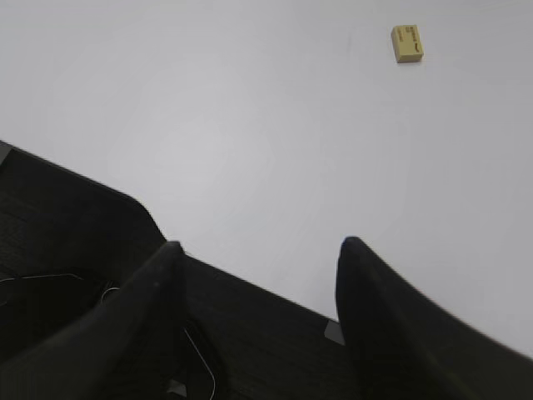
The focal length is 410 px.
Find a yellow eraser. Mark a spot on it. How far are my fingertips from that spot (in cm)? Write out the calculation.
Where the fingertips would meet: pixel (264, 270), depth ≈ 12.1 cm
Yellow eraser: pixel (405, 37), depth ≈ 36.5 cm
Forward = object depth − fingertip depth = 36.5 − 12.1 = 24.4 cm
Right of the fingertips ≈ 12.3 cm
Down from the fingertips ≈ -15.5 cm
Distance = √(forward² + right² + down²) = √(24.4² + 12.3² + (-15.5)²) = 31.4 cm
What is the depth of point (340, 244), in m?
0.316
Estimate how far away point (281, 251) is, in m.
0.314
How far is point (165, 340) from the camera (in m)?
0.097
